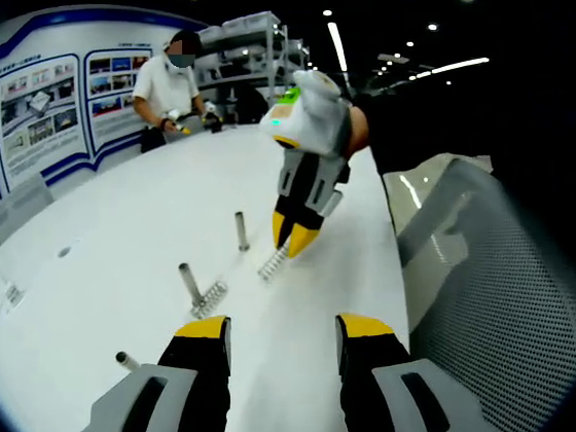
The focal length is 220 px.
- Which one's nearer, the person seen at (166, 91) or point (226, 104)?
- The person seen at (166, 91) is closest.
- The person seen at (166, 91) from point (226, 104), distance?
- Estimated: 1.294 m.
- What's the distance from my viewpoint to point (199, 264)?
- The depth is 0.279 m.
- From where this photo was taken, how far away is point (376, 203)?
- 0.432 m or so.
